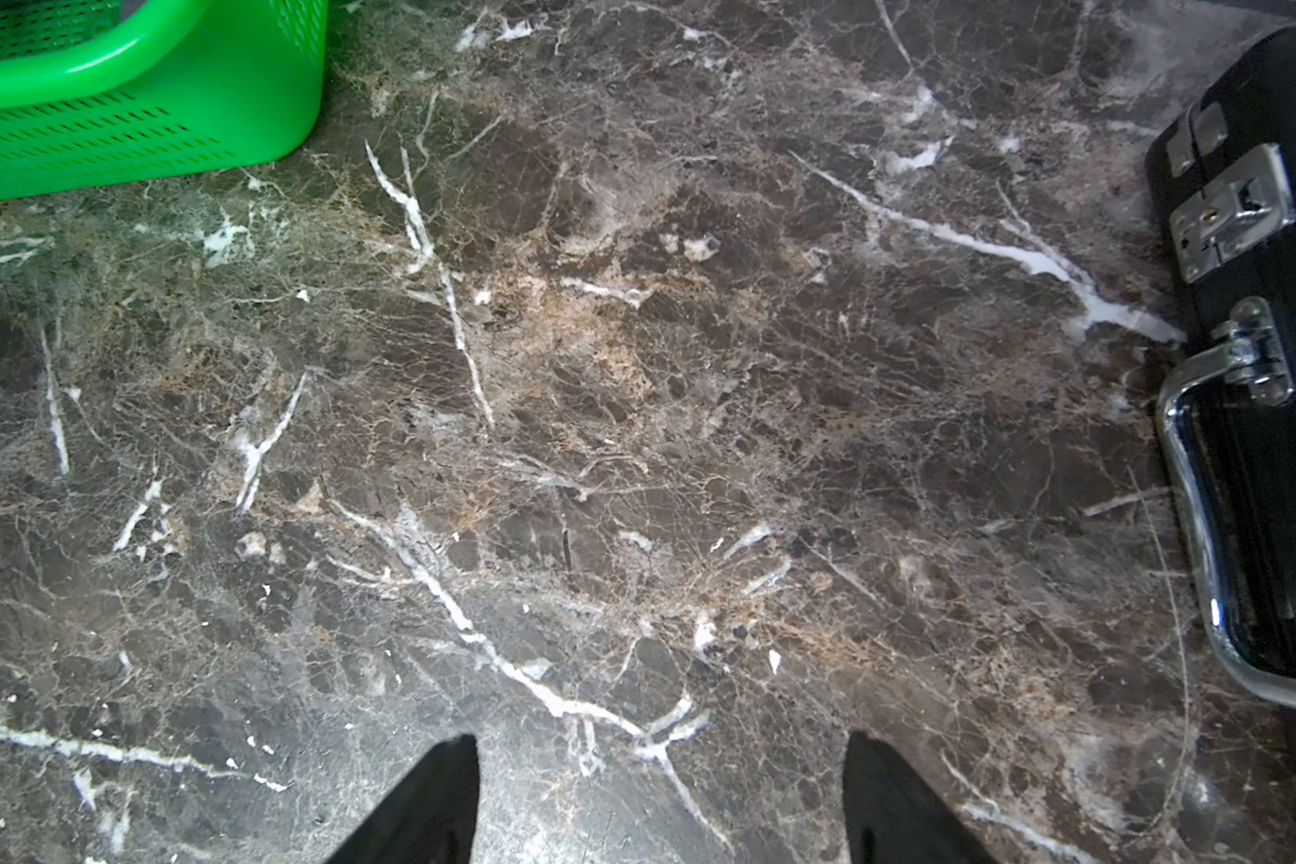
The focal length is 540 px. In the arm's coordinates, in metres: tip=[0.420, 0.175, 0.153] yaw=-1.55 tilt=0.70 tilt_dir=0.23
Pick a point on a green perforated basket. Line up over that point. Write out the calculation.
Green perforated basket: pixel (69, 96)
Spot straight below the gripper: (710, 654)
Error right in the picture ≈ -0.270 m
Error up in the picture ≈ 0.217 m
Picture right, in the arm's axes = (cos(yaw), sin(yaw)) = (cos(-1.55), sin(-1.55)) = (0.021, -1.000)
Picture up, in the arm's axes = (-sin(yaw), cos(yaw)) = (1.000, 0.021)
Move = error right × picture right + error up × picture up = -0.270 × (0.021, -1.000) + 0.217 × (1.000, 0.021) = (0.211, 0.275) m
New position = tip + move = (0.420, 0.175) + (0.211, 0.275) = (0.631, 0.450) m
Length of the move = √(0.211² + 0.275²) = 0.347 m
Lined up before the move (within 0.02 m)? 0.347 ≥ 0.02, so no
